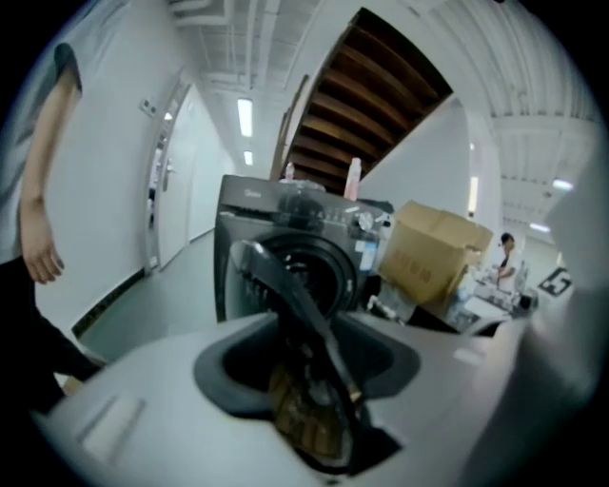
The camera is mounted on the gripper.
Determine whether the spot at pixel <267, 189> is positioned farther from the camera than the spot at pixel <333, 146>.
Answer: No.
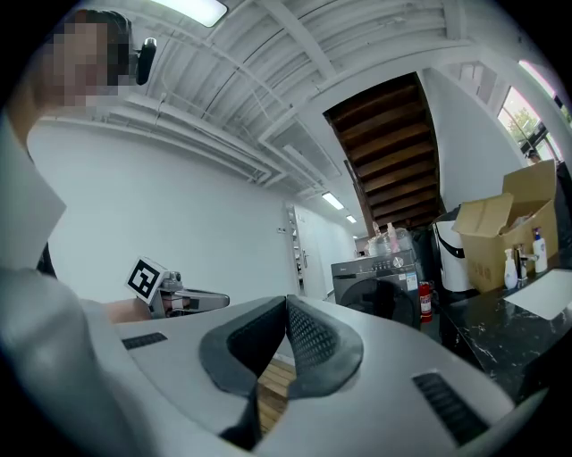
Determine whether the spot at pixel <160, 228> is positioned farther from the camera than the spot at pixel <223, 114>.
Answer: No.
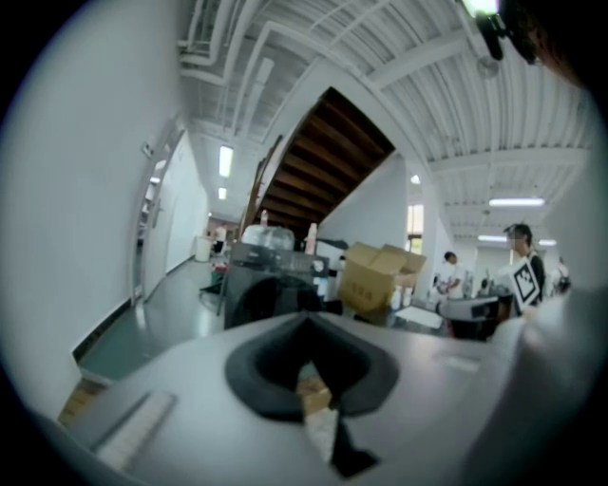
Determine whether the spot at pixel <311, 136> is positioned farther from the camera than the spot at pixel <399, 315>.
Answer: Yes.
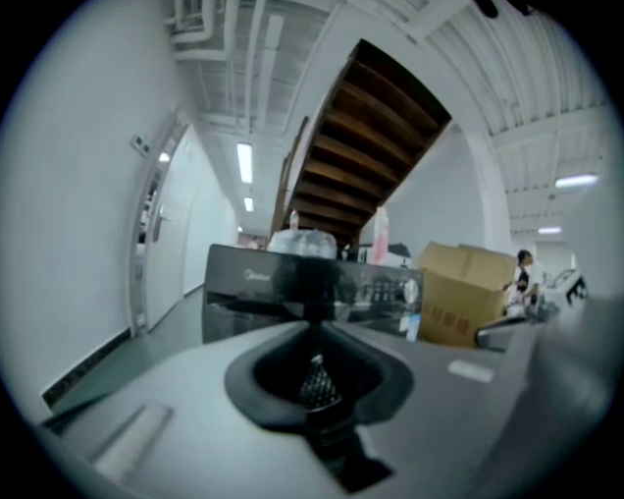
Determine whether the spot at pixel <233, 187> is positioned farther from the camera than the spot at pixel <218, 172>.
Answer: Yes.
